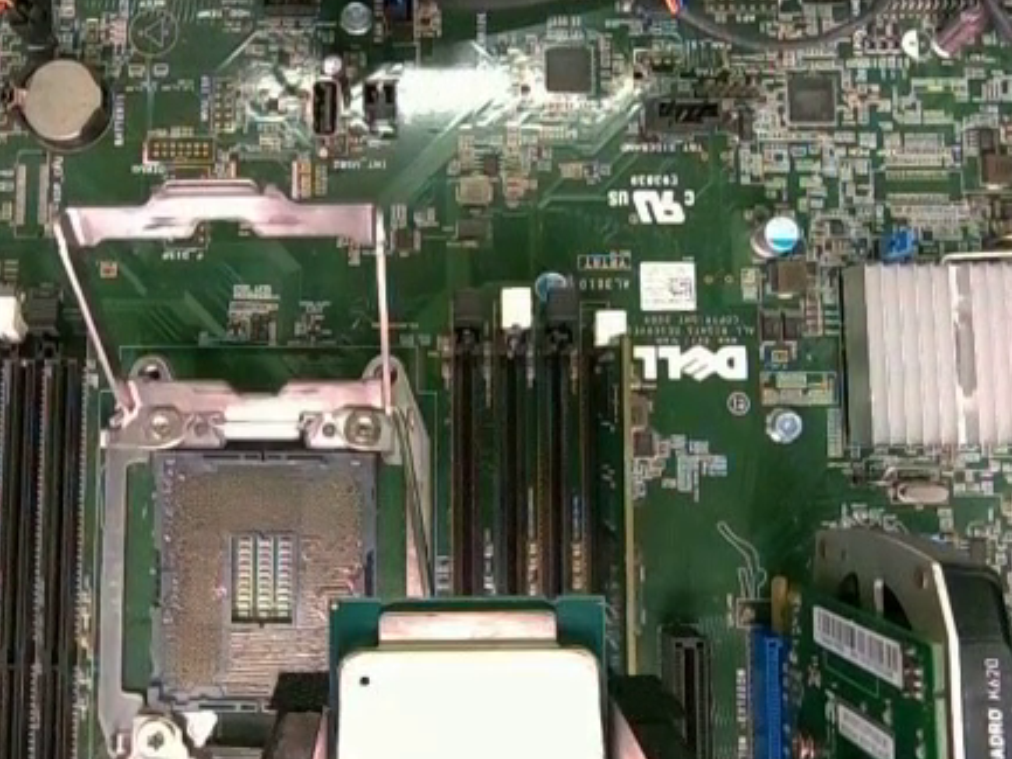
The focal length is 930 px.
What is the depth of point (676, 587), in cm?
21.1
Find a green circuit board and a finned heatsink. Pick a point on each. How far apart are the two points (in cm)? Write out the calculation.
Green circuit board: at (522, 169), depth ≈ 22.2 cm
Finned heatsink: at (952, 344), depth ≈ 20.6 cm
Gap in the image plane ≈ 10.3 cm
Depth gap = 22.2 - 20.6 = 1.6 cm
Straight-line distance = sqrt(gap in the image plane^2 + depth gap^2) = sqrt(10.3^2 + 1.6^2) = 10.4 cm
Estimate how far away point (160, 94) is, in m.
0.226
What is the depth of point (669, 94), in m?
0.223
